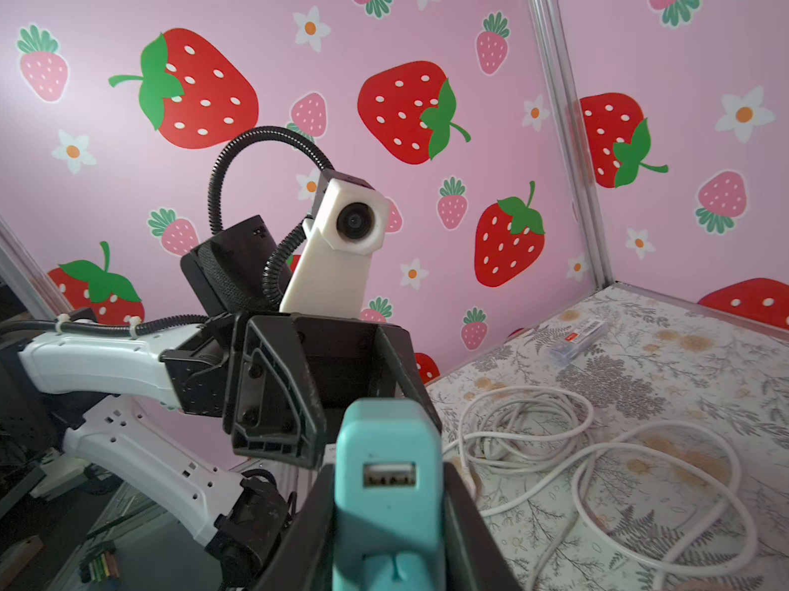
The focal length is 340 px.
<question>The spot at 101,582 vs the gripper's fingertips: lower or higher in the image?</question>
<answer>lower</answer>
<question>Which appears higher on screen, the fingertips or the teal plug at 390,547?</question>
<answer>the fingertips</answer>
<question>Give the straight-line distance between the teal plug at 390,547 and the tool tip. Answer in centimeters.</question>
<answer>2.1</answer>
